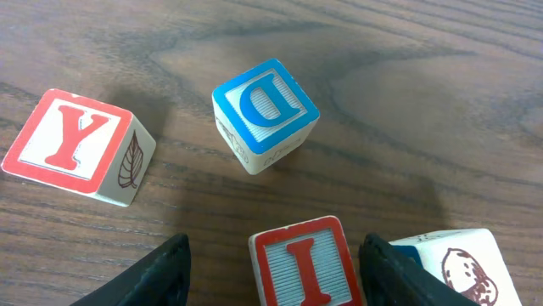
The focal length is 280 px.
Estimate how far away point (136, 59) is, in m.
0.129
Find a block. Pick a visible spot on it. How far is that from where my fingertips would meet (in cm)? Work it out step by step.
Where the fingertips would meet: at (270, 250), depth ~ 9.5 cm
Block: at (81, 150), depth ~ 8.5 cm
Ahead = object depth - fingertip depth = 8.5 - 9.5 = -1.0 cm
Right of the fingertips ~ -5.9 cm
Down from the fingertips ~ -3.5 cm
Distance = sqrt(ahead**2 + right**2 + down**2) = sqrt((-1.0)**2 + (-5.9)**2 + (-3.5)**2) = 6.9 cm
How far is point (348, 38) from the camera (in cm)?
15.0
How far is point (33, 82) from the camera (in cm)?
11.9
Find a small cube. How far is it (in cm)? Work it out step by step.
Position in the image: (300, 255)
Edge pixels: (257, 282), (351, 258)
Size in the image = sqrt((351 - 257)**2 + (282 - 258)**2) = 97 px
True size ~ 2.9 cm
Distance from the camera = focal length * true size / size in the image = 280 * 2.9 / 97 = 8.4 cm
